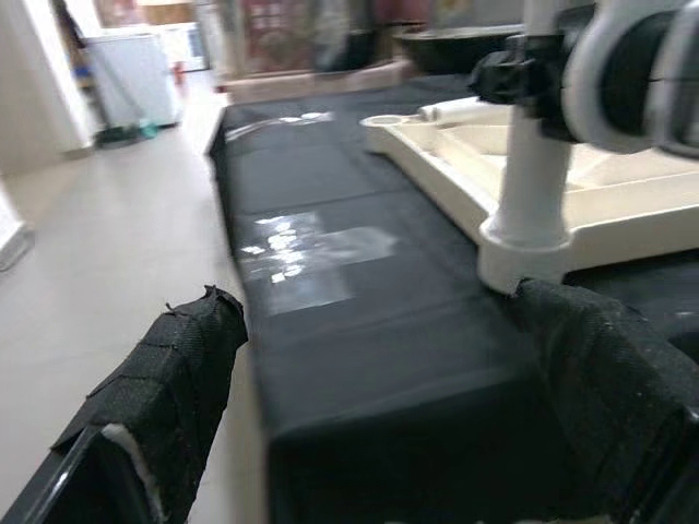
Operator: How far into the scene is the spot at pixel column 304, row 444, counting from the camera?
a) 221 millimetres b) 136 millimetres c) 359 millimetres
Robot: a
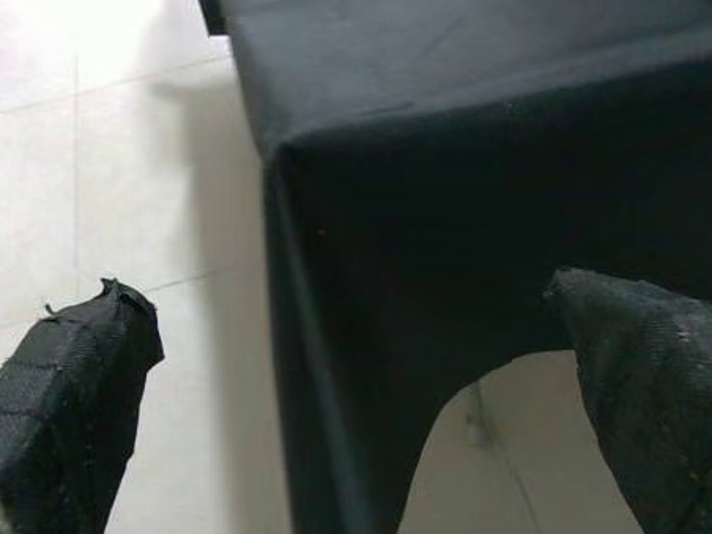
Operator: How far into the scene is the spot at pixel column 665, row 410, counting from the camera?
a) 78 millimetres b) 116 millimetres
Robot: a
